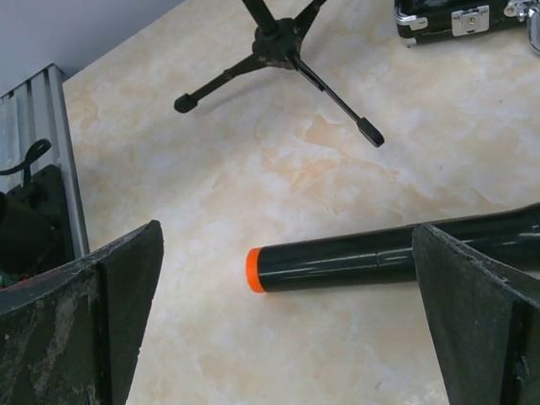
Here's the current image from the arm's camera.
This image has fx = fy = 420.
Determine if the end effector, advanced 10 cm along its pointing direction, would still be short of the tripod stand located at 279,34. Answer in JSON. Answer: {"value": true}
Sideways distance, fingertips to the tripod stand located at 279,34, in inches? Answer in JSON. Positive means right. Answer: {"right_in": -0.4}
